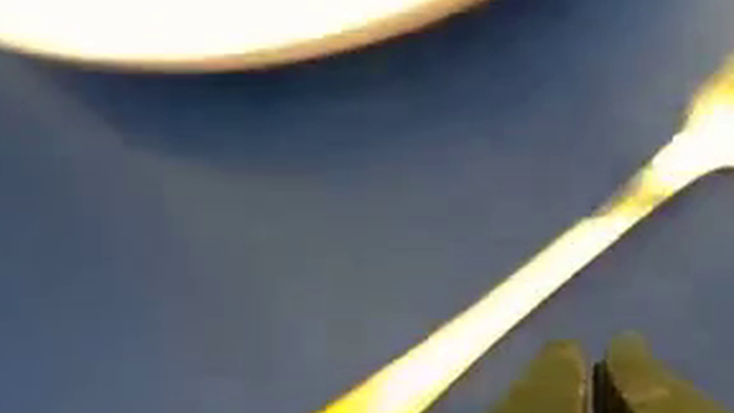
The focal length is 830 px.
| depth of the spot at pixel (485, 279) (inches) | 6.9 |
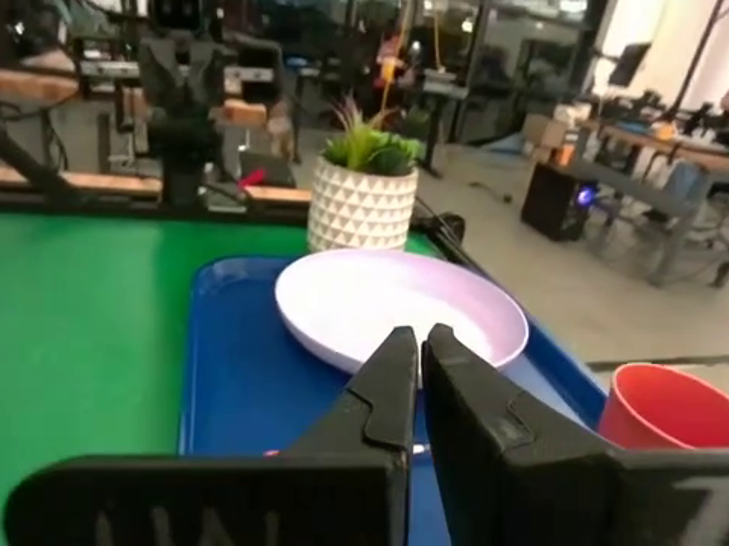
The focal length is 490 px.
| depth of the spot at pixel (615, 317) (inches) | 97.9 |
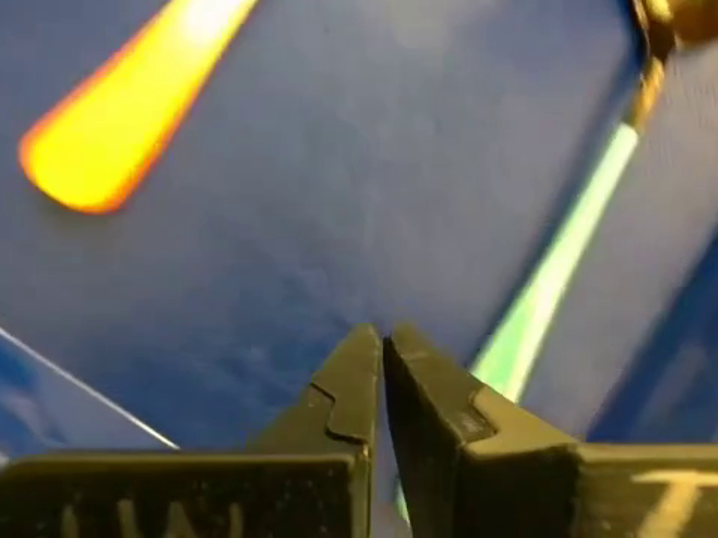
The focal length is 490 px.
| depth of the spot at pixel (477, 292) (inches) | 4.7 |
